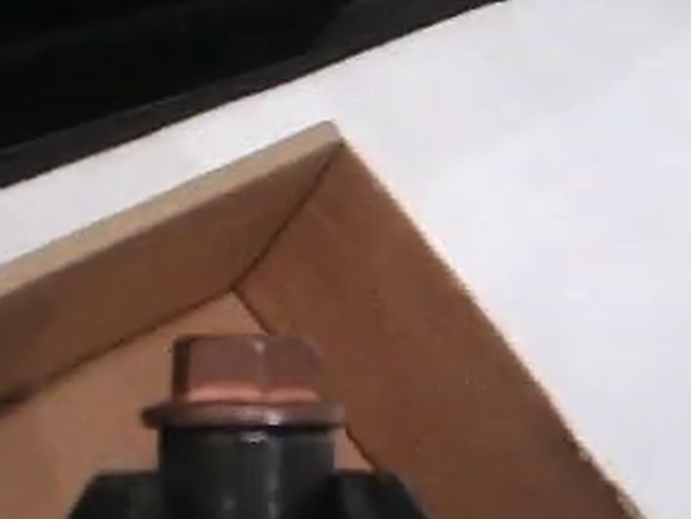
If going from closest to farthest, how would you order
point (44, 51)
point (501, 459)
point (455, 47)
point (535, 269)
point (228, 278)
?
point (501, 459), point (228, 278), point (44, 51), point (535, 269), point (455, 47)

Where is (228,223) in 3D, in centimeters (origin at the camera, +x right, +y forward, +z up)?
(-2.1, 21.3, 0.7)

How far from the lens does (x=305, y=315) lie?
22.8 centimetres

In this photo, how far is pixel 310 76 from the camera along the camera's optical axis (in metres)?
0.324

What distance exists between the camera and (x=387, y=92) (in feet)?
1.106

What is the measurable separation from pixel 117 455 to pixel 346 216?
63 millimetres

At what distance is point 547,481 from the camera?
206mm

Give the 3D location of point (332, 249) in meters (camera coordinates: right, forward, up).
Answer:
(-0.002, 0.220, 0.002)

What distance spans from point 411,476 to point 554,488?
2.9 centimetres

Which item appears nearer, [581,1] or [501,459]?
[501,459]

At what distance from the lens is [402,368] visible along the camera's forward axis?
0.713 ft

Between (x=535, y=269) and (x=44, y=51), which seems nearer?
(x=44, y=51)

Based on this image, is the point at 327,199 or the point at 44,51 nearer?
the point at 327,199

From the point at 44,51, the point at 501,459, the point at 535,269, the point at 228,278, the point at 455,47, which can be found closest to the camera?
the point at 501,459

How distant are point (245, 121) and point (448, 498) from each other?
119 mm

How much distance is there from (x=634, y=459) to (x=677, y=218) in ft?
0.332

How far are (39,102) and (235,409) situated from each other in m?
0.199

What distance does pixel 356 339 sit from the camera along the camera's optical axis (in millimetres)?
222

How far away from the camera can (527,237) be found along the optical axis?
1.091 feet

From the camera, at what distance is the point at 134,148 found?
26.9 cm

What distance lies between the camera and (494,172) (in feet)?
1.122

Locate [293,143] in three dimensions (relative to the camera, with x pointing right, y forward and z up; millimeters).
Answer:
(-9, 210, 21)

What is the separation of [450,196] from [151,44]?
0.092m
